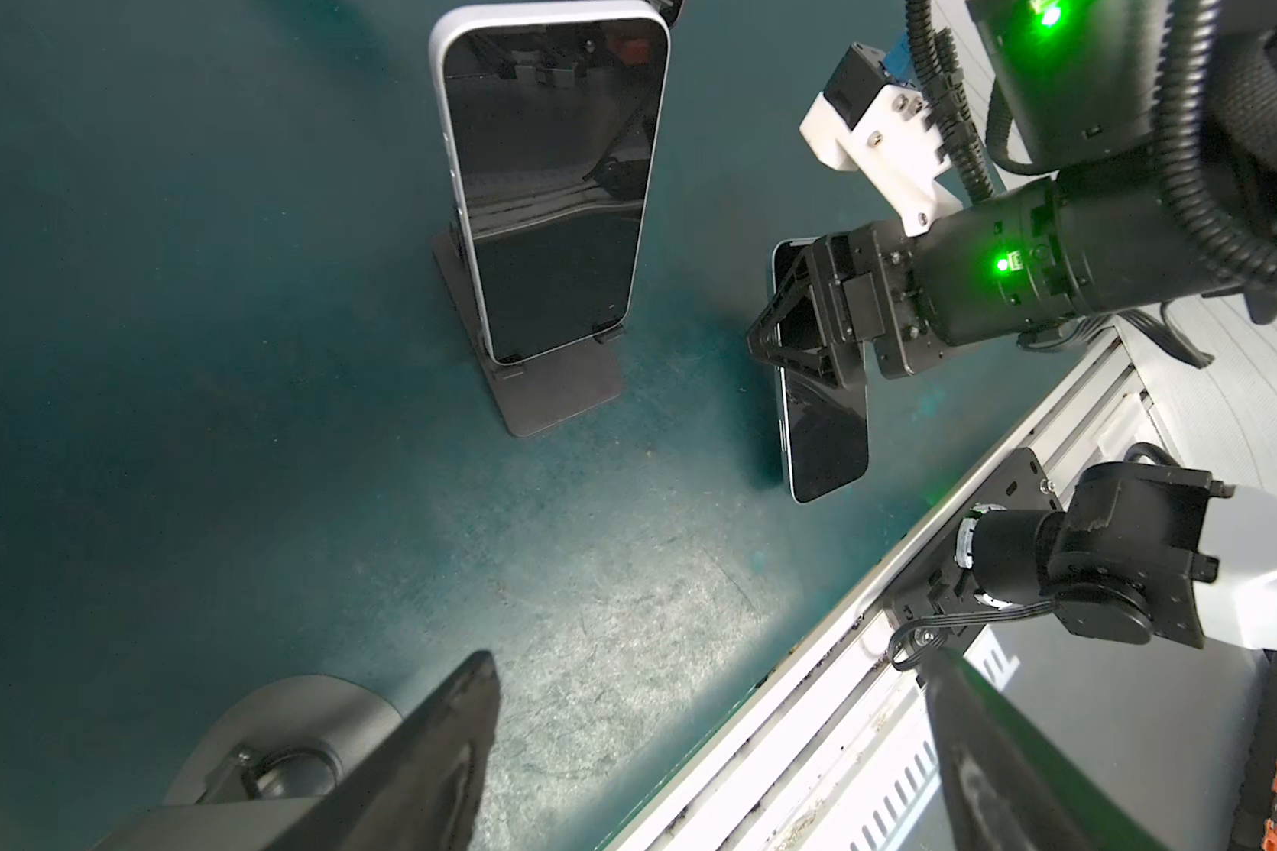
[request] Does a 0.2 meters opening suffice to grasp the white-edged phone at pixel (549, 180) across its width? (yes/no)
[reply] Yes
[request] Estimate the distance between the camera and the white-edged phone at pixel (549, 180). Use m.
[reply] 0.180 meters
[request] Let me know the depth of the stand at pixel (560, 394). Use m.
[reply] 0.290 meters
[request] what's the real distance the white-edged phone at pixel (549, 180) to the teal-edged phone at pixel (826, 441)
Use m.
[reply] 0.224 meters
